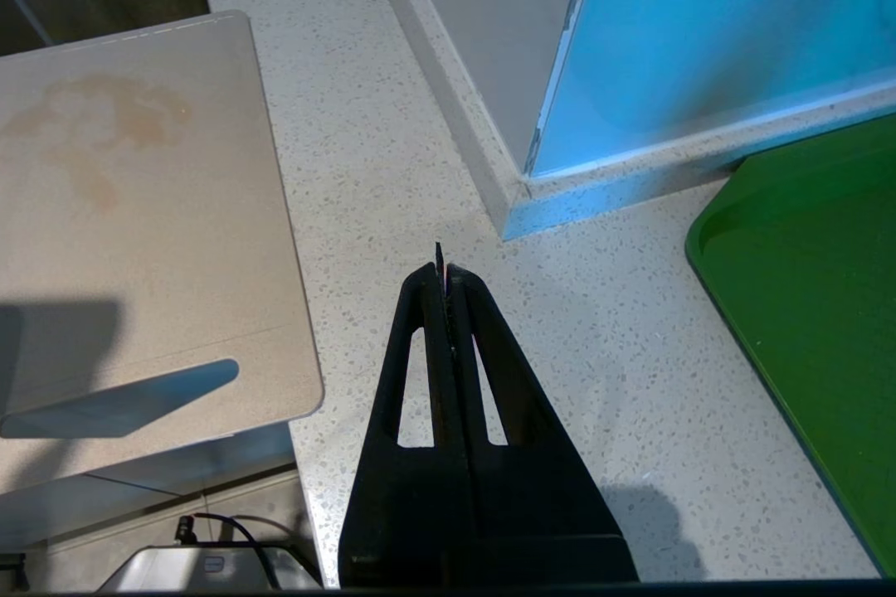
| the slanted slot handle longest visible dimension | 134 mm. |
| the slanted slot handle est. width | 32 mm. |
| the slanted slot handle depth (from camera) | 345 mm. |
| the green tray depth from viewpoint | 346 mm. |
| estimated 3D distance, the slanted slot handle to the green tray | 470 mm. |
